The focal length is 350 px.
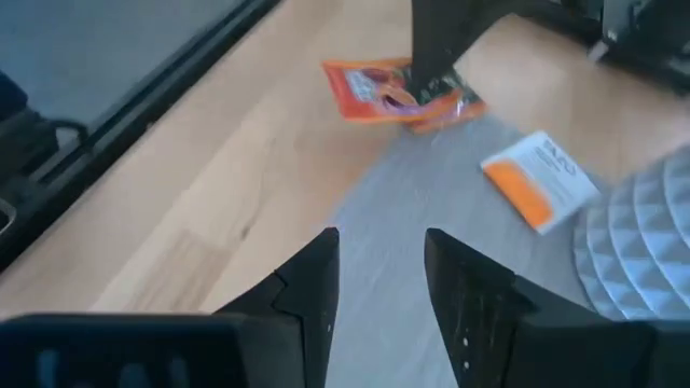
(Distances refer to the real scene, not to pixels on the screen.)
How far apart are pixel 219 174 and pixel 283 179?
0.040 m

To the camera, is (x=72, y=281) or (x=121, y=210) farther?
(x=121, y=210)

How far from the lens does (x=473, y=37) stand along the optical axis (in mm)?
214

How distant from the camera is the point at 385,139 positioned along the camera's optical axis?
262mm

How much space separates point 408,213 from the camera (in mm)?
233

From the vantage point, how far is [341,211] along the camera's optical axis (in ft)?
0.735

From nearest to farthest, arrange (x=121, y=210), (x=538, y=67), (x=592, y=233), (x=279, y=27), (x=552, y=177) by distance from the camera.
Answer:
(x=121, y=210)
(x=592, y=233)
(x=552, y=177)
(x=279, y=27)
(x=538, y=67)

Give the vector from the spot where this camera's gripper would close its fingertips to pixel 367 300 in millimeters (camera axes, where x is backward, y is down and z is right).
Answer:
(-90, 42, 2)

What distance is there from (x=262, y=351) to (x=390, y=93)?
25.5cm

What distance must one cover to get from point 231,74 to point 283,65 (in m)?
0.042

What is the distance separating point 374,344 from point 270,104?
0.178 meters

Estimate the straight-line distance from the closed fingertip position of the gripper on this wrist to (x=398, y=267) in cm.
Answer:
10.9

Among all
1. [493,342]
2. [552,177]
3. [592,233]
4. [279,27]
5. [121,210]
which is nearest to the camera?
[493,342]

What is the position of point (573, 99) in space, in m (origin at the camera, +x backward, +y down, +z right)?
(-0.333, -0.090, 0.219)

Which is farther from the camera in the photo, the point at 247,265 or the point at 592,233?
the point at 592,233

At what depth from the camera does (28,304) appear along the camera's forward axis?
6.54 inches

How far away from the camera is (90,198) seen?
0.645 feet

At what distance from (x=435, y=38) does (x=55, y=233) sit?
0.241 m

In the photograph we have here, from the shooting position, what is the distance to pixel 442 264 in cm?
9.0

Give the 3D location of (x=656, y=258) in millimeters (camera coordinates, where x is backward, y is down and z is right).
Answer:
(-182, 34, 163)

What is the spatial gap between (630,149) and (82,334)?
1.312 feet

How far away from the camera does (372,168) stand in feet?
0.808

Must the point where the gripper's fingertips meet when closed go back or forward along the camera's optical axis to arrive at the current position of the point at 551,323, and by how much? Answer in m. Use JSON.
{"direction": "back", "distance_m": 0.052}

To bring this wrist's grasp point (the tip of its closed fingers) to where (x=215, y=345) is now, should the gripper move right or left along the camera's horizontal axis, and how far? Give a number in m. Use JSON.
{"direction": "left", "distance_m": 0.023}

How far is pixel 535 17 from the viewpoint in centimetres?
38.6

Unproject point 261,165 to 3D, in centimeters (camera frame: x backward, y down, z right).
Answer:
(-22.9, -1.9, -5.5)

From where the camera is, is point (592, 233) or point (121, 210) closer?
point (121, 210)
